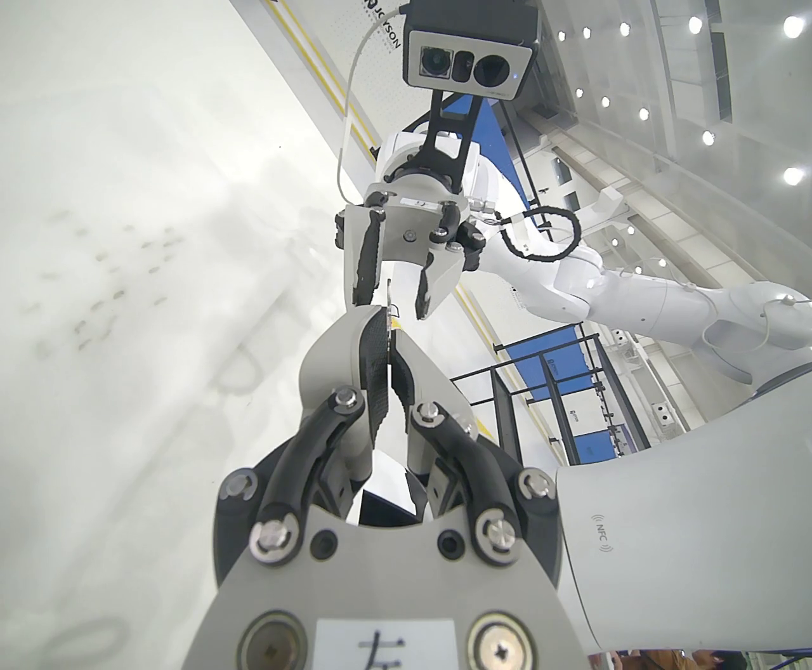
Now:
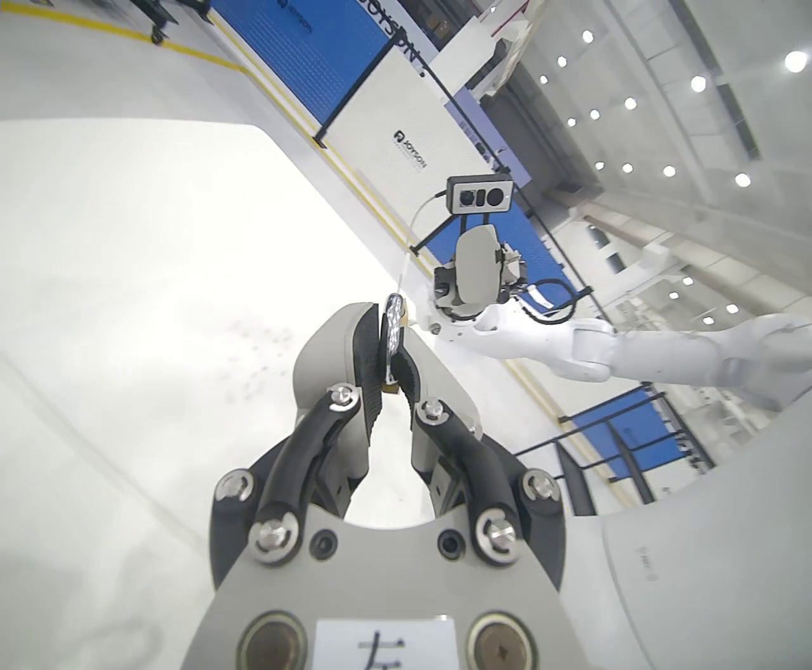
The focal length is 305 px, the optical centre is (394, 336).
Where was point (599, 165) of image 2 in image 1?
[578, 92]
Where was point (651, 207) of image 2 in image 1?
[617, 149]
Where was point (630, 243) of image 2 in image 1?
[590, 183]
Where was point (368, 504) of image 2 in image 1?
hidden
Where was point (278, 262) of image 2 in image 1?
[170, 114]
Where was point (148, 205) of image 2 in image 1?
out of view
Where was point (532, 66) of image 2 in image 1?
out of view
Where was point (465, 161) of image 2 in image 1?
hidden
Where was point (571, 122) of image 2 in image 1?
[561, 36]
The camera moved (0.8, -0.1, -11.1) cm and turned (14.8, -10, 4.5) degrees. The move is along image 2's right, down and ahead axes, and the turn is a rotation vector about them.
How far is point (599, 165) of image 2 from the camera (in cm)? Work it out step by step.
Match in image 1: (578, 92)
Lens distortion: too large to triangulate
Depth by eye ≈ 608.0 cm
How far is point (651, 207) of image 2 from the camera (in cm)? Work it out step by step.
Match in image 1: (617, 149)
Lens distortion: too large to triangulate
Depth by eye ≈ 550.9 cm
